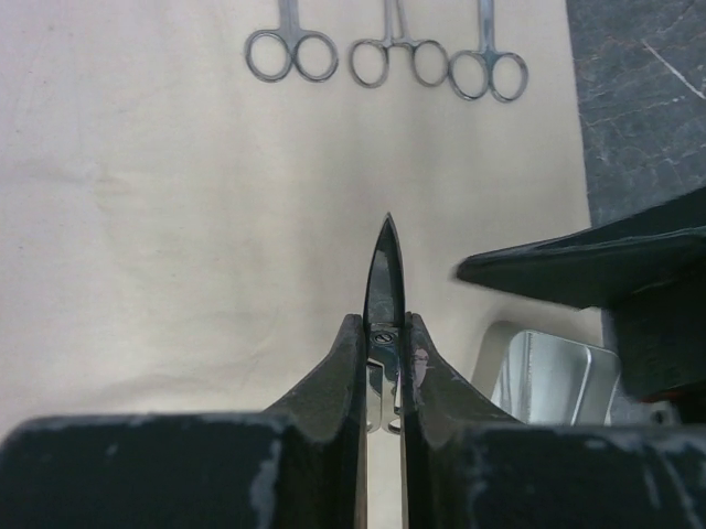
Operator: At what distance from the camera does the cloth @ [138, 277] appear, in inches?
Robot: 10.4 in
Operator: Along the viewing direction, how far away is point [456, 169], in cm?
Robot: 29.8 cm
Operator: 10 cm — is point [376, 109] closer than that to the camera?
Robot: no
